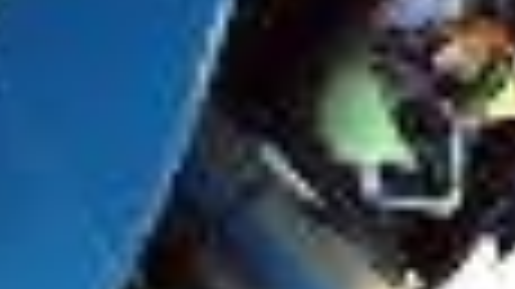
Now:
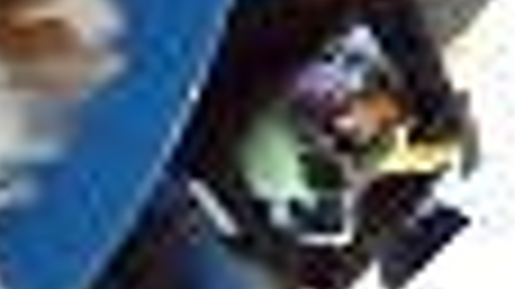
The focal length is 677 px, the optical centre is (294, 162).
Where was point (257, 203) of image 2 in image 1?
[341, 169]
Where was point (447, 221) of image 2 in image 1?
out of view
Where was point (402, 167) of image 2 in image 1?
out of view
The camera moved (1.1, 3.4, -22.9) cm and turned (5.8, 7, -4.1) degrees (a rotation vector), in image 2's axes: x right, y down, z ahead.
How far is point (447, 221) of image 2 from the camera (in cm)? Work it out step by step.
Match in image 1: out of view, so can't triangulate
Depth ≈ 169.7 cm
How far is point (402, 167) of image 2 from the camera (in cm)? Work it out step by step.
Match in image 1: out of view, so can't triangulate
Depth ≈ 128.3 cm
